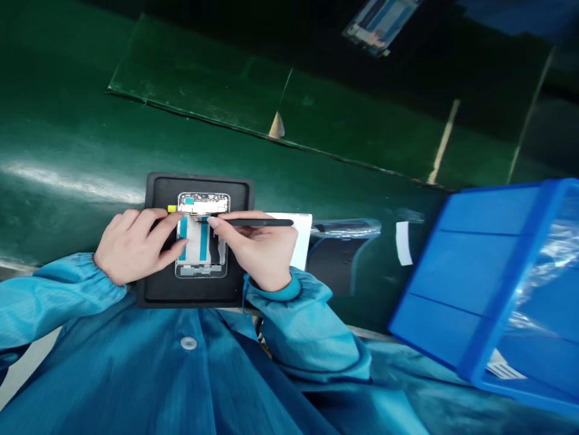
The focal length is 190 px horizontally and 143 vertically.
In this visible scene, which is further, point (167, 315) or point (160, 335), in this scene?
point (167, 315)

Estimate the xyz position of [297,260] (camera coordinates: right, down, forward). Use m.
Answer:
(0.011, 0.088, 0.364)

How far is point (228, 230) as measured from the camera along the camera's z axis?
23.0cm

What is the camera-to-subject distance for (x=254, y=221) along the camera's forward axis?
23.9cm

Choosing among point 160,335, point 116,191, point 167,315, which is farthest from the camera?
point 167,315

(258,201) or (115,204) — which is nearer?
(115,204)

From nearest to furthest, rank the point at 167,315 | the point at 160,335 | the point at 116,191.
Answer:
the point at 116,191 → the point at 160,335 → the point at 167,315

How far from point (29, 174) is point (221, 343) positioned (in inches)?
15.58

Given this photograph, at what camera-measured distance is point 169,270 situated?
23.8 cm

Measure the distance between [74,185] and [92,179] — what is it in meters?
0.027

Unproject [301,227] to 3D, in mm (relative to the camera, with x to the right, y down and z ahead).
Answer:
(17, 20, 355)

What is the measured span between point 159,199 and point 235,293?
0.719 ft

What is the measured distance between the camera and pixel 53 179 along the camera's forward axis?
13.9 cm

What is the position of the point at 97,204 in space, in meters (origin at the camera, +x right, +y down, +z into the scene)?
(-0.236, -0.023, 0.179)

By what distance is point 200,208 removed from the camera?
252 millimetres

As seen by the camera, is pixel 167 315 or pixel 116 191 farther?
pixel 167 315

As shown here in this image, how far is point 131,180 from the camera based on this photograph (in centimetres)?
20.4

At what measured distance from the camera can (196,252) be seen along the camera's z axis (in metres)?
0.256

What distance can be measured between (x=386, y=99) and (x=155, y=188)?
1.393 ft

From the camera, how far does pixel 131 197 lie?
20.6 cm

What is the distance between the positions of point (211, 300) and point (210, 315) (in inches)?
2.51

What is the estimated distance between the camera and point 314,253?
0.385 m

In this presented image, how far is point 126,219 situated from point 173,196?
0.086 meters
